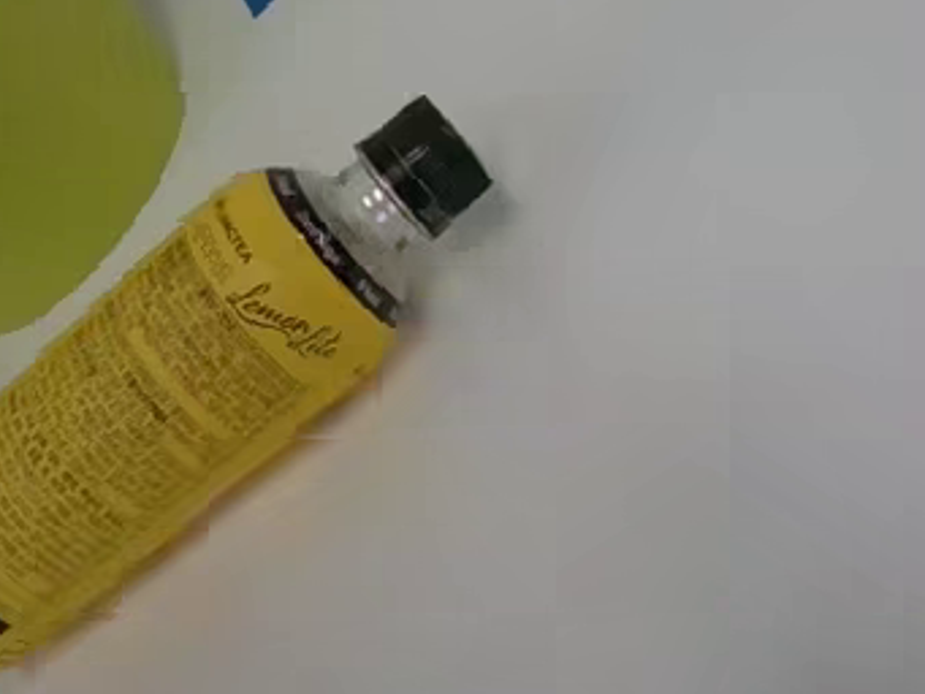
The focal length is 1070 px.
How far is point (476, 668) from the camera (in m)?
0.242
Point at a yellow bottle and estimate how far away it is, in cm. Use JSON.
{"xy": [139, 421], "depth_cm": 27.2}
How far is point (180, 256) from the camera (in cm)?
27.1
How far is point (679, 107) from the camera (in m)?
0.278
